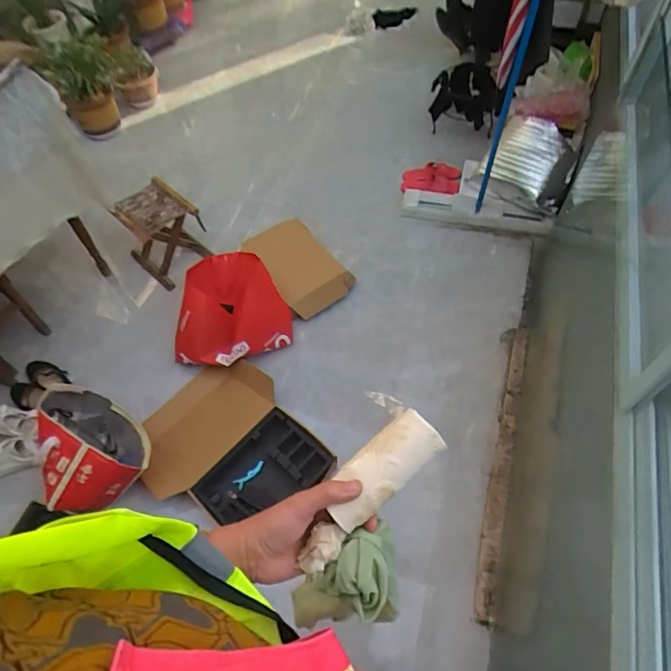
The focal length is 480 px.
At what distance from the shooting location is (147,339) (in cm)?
203.8

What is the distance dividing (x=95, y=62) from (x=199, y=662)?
7.780 ft

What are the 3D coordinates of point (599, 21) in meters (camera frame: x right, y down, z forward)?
(1.041, -1.240, 1.907)

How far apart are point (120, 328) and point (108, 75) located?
106.9cm

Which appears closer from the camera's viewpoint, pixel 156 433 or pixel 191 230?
pixel 156 433

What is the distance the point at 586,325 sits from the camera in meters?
1.648

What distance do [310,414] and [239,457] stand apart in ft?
0.868

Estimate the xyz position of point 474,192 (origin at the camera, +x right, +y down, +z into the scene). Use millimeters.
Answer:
(588, -606, 2043)

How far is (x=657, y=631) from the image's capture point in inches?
25.97

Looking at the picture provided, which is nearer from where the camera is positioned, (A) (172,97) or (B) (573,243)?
(B) (573,243)

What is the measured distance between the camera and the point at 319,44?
2349mm

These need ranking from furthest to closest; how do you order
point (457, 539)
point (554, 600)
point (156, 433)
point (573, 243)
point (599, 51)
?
point (599, 51), point (573, 243), point (156, 433), point (457, 539), point (554, 600)

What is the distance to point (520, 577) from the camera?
1258 mm

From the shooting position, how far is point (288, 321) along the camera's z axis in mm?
1681

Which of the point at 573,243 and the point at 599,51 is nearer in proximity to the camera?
the point at 573,243

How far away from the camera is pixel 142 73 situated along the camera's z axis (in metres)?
2.148

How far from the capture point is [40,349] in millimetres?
1690

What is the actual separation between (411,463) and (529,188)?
5.609 ft

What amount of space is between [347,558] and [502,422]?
48.84 inches

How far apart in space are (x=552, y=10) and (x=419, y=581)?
5.807 feet

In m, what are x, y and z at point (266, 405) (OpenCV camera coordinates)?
(-0.224, 0.229, 1.569)

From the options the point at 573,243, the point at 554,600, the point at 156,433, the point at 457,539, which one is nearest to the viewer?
the point at 554,600

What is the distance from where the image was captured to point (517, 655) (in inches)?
46.52
